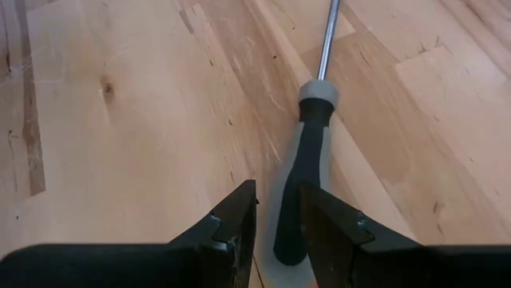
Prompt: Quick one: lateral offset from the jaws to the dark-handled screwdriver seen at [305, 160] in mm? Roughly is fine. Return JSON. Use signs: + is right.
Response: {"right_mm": 14}

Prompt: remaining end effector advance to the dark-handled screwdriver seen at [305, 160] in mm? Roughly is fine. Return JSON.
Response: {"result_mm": 26}

